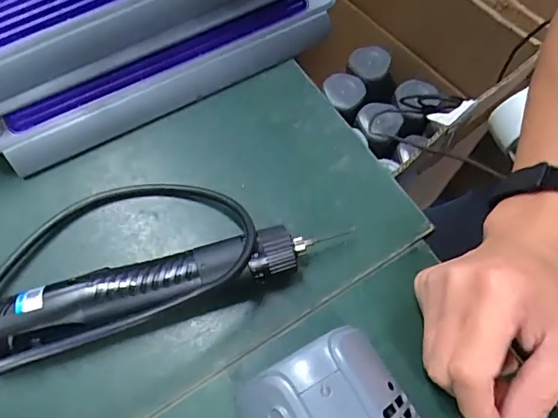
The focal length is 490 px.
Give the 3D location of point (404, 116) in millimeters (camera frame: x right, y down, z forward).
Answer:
(224, -165, 885)

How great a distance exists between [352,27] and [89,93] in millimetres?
647

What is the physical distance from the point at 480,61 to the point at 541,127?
388mm

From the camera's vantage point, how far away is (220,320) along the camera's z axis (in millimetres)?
326

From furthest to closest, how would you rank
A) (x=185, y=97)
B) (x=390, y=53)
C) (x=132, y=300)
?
(x=390, y=53), (x=185, y=97), (x=132, y=300)

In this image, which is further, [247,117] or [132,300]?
[247,117]

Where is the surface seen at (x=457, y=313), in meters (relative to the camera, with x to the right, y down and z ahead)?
(0.096, 0.056, 0.267)

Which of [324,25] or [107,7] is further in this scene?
[324,25]

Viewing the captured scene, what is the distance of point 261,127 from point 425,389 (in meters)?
0.22

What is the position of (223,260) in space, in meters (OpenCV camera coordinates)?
(-0.035, 0.032, 0.310)

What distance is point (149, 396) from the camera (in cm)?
30.5

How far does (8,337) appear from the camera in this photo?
283 millimetres

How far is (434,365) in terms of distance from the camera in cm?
27.4

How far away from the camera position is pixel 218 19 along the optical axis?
1.238 feet

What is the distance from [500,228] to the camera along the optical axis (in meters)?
0.33

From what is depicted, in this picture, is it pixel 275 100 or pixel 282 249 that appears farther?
pixel 275 100

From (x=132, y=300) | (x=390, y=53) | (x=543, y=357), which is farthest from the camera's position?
(x=390, y=53)

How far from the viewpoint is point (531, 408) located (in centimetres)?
25.9

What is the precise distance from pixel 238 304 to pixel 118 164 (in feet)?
0.47

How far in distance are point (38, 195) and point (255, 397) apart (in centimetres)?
22.5

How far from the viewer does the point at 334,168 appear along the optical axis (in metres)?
0.38

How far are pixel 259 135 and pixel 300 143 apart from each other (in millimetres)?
33

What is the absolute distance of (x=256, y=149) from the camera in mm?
384
